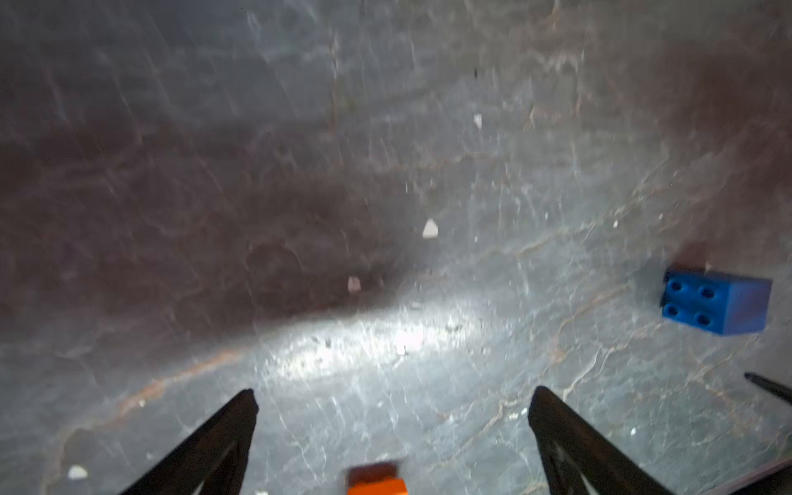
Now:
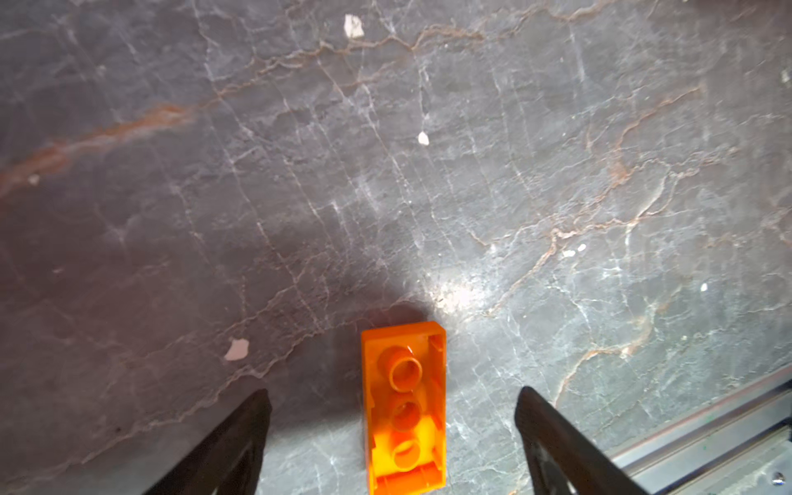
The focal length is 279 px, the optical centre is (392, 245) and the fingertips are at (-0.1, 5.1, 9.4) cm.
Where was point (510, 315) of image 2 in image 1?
[463, 464]
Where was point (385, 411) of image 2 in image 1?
out of view
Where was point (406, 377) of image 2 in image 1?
out of view
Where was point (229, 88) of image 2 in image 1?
[267, 334]
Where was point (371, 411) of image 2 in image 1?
out of view
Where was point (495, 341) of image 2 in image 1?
[450, 484]
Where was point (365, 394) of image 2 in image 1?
out of view
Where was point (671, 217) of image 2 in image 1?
[603, 381]
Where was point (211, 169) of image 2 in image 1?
[252, 385]
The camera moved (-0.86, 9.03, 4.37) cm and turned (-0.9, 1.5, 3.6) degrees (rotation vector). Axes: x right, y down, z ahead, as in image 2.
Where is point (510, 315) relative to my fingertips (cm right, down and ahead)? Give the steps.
In image 1: (463, 464)
Lens distortion: small, but non-square pixels can throw off triangulation
Depth ≈ 13.2 cm
Right of the camera ≈ 5.6 cm
Down from the camera ≈ 3.1 cm
Offset = (right, down, depth) − fingertips = (5.6, 3.1, 13.2) − (-0.1, 5.1, 9.4) = (5.7, -2.0, 3.8) cm
Between the fingers? no
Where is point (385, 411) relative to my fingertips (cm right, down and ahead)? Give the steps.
In image 1: out of view, so can't triangulate
Depth ≈ 10.8 cm
Right of the camera ≈ -0.3 cm
Down from the camera ≈ 6.0 cm
Offset = (right, down, depth) − fingertips = (-0.3, 6.0, 10.8) − (-0.1, 5.1, 9.4) = (-0.2, 0.9, 1.4) cm
Between the fingers? maybe
